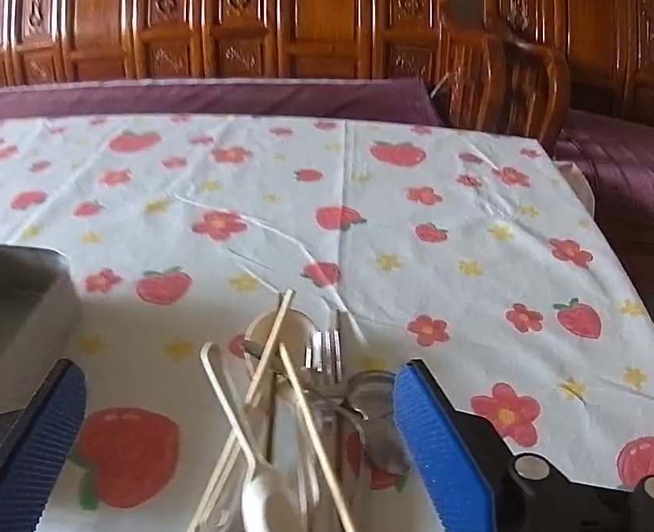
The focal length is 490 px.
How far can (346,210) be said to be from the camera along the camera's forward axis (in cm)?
53.2

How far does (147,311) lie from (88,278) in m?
0.081

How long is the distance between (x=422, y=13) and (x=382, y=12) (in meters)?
0.114

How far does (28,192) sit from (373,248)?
0.438 m

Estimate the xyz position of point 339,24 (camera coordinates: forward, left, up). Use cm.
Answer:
(123.7, -5.4, 66.6)

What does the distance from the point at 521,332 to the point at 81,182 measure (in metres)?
0.534

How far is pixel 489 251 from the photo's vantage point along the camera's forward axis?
48.7cm

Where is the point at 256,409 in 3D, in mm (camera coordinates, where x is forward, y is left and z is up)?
(298, 43, -91)

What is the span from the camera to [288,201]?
541 mm

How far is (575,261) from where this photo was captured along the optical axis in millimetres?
479

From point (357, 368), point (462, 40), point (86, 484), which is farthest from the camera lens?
point (462, 40)

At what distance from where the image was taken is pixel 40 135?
0.688 meters

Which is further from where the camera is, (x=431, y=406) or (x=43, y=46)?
(x=43, y=46)

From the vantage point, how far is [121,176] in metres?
0.575

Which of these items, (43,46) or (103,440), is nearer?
(103,440)

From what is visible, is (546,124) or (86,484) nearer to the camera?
(86,484)

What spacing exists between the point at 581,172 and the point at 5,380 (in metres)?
0.949

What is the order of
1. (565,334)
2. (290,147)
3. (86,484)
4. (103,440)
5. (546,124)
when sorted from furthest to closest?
(546,124)
(290,147)
(565,334)
(103,440)
(86,484)

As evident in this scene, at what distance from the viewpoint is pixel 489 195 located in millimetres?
578

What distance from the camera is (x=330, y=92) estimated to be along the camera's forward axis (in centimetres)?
118.1

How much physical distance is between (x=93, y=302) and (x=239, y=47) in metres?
1.105

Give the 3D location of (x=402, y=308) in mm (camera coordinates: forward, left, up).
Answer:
(412, -65, -36)

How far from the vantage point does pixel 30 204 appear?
1.688 feet
